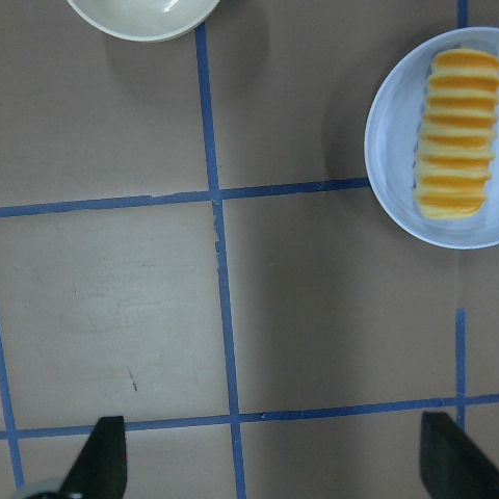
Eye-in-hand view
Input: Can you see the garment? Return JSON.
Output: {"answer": false}
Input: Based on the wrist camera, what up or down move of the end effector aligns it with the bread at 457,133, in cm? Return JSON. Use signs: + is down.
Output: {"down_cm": -13.2}
